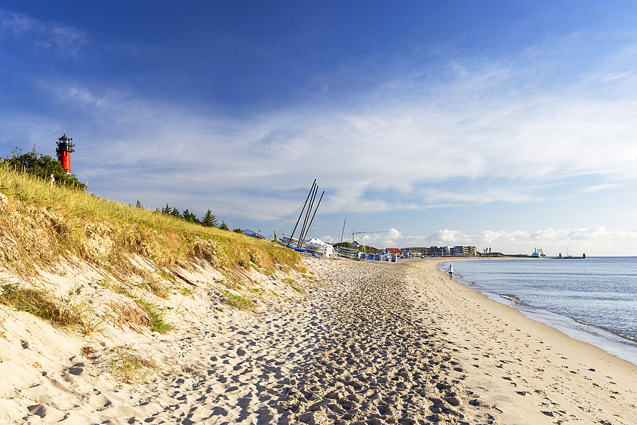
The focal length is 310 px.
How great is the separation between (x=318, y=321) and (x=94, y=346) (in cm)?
775

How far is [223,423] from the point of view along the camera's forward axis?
191 inches

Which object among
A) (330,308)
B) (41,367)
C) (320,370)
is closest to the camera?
(41,367)

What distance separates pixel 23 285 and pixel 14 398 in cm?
271

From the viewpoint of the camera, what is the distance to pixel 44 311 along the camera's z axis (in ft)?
18.1

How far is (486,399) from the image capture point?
595cm

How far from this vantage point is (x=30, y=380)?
429cm

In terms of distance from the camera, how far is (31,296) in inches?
219

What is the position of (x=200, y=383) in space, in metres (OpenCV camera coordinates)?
(-2.29, 3.31, 6.00)

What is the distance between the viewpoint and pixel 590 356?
1029 cm

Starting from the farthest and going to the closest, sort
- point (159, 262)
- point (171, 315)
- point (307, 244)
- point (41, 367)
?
1. point (307, 244)
2. point (159, 262)
3. point (171, 315)
4. point (41, 367)

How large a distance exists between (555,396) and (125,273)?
11.2 meters

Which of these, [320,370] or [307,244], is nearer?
[320,370]

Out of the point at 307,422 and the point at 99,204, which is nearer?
the point at 307,422

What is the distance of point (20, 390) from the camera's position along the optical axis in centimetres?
405

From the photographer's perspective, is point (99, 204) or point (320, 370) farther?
point (99, 204)

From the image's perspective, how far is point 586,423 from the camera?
5.52 metres

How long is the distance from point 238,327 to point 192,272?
3.76m

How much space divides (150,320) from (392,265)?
6502 centimetres

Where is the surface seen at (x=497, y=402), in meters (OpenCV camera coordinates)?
(3.41, 3.61, 5.90)

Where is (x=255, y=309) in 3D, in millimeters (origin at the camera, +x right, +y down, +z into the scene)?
(-2474, 3843, 12234)

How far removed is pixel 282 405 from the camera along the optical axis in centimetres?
555

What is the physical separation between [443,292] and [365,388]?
69.2 feet
